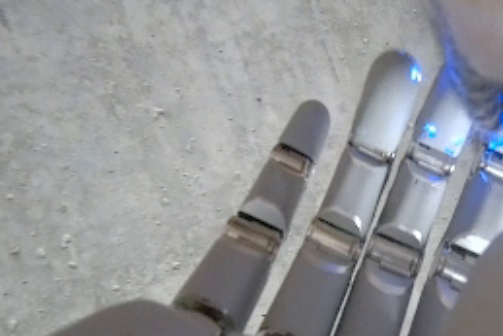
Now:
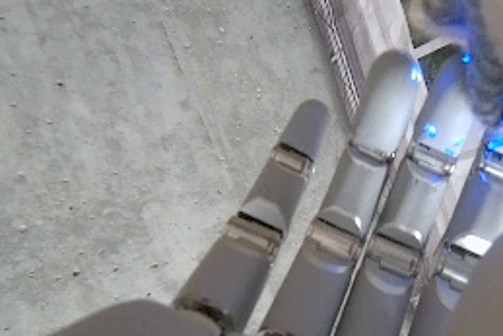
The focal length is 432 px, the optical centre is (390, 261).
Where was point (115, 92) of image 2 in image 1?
[294, 102]
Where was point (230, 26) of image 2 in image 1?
[371, 36]
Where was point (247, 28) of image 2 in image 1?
[384, 36]
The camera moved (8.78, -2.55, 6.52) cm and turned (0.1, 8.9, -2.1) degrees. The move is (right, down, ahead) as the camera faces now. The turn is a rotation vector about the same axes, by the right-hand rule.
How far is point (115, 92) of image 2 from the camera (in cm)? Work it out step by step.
Match in image 1: (294, 102)
Lens distortion: small, but non-square pixels can throw off triangulation
Depth ≈ 44.0 cm
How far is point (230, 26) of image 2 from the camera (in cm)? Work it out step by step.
Match in image 1: (371, 36)
Lens distortion: small, but non-square pixels can throw off triangulation
Depth ≈ 53.4 cm
